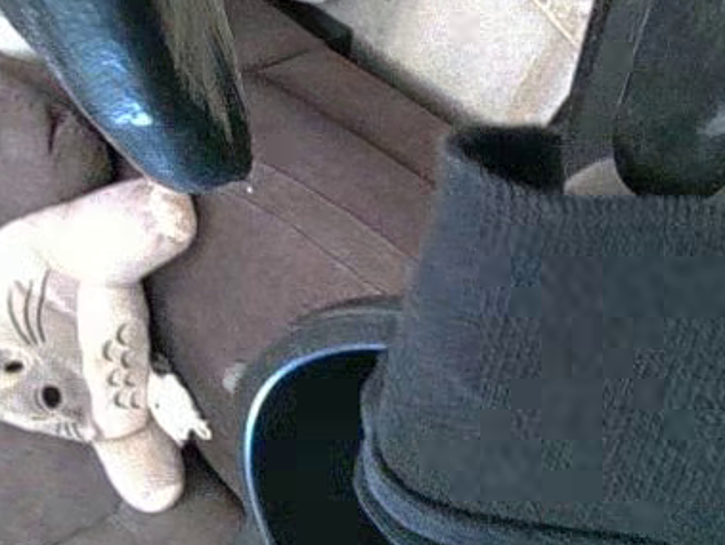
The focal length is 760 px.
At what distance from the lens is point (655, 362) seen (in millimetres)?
90

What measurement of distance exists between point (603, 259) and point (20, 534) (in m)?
1.047

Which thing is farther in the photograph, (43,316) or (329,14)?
(329,14)

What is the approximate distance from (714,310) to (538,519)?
0.042 metres

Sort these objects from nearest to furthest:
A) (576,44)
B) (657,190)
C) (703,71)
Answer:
(703,71) < (657,190) < (576,44)

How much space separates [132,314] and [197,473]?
266 mm

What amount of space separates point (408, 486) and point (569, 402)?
3.4 centimetres

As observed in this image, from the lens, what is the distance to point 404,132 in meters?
0.808

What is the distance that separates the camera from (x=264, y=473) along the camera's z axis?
1.011 ft

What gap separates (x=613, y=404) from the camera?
0.313 ft

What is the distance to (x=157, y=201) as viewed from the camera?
2.384ft

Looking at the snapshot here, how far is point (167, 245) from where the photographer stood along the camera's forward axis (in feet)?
2.430

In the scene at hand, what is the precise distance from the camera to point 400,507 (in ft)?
0.393

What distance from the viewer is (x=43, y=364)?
0.801 m

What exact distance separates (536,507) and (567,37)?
0.795 metres

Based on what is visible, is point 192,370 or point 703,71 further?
point 192,370

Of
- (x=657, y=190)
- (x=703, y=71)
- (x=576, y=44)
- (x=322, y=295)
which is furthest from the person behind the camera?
(x=576, y=44)

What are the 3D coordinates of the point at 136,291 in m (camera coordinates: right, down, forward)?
(-0.229, 0.018, 0.804)

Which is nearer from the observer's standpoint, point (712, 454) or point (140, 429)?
point (712, 454)

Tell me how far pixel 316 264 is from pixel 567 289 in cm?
59.3

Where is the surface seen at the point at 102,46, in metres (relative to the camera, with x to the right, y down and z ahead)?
(-0.022, -0.019, 0.065)

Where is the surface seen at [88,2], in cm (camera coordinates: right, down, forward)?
(-2.2, -2.2, 6.2)

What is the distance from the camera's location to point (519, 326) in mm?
95
